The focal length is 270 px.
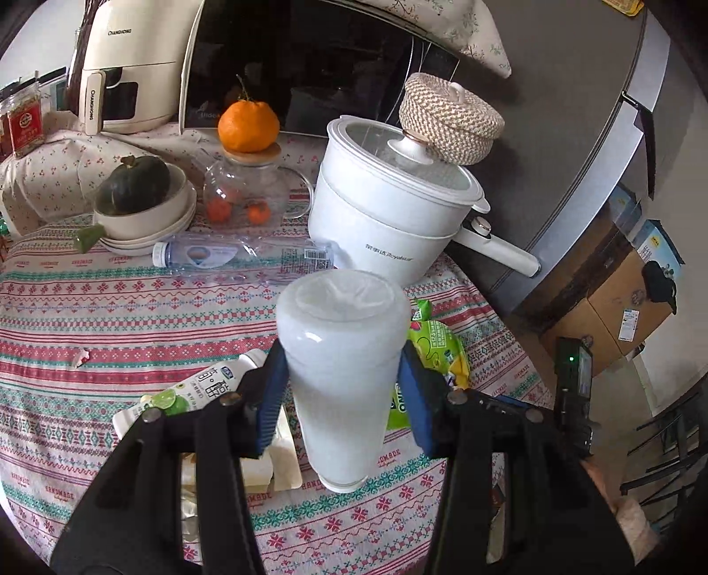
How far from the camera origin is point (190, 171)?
0.364m

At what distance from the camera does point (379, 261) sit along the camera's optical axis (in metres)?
0.350

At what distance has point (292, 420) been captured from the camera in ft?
0.799

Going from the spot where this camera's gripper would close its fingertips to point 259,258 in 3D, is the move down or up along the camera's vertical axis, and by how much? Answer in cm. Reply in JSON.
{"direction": "up", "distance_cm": 5.8}

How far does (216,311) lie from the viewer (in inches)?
11.66

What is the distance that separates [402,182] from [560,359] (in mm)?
245

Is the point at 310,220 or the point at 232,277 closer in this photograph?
the point at 232,277

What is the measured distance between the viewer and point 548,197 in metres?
0.401

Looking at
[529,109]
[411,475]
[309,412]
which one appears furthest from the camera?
[529,109]

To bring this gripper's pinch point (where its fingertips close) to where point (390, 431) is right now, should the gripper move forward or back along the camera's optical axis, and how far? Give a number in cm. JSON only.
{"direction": "forward", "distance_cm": 13.2}

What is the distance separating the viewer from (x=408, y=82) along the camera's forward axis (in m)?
0.311

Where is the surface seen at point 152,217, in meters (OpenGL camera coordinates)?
(-0.233, 0.075, -0.269)

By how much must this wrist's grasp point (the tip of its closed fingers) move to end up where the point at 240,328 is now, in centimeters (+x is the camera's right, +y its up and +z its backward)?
(-11.6, -2.3, -16.2)

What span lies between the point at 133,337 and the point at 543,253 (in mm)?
668

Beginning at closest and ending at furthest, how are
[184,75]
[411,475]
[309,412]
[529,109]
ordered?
[309,412] → [411,475] → [184,75] → [529,109]

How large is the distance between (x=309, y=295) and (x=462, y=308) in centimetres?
38.0

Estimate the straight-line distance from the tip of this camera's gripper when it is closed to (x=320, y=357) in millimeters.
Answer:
40

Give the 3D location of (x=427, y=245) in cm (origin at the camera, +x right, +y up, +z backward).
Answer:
(10.8, 4.2, -33.4)

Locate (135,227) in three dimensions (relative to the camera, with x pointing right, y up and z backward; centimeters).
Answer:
(-25.4, 6.3, -25.9)

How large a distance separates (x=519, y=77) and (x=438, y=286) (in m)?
0.523

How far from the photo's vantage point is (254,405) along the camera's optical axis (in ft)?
0.246

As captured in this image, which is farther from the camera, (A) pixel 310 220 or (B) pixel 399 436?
(A) pixel 310 220

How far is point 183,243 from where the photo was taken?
0.931ft

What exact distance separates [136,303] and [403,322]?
31.7 centimetres

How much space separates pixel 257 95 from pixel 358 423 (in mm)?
439

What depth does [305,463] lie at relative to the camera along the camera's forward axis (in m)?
0.216

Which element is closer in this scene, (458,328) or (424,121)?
(424,121)
